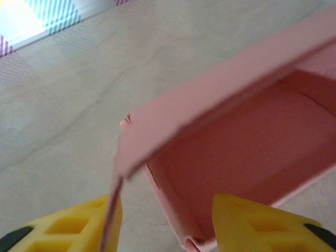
What distance separates the paper box @ (241,172) from the camera?
Somewhere near 5.9 inches.

which one is more distant pixel (217,12) or pixel (165,232)
The farther one is pixel (217,12).

distance pixel (9,99) and the paper box @ (241,172)
Estimated: 14.2 inches.

In this picture, how far from the camera is pixel (194,146)?
6.8 inches, roughly.

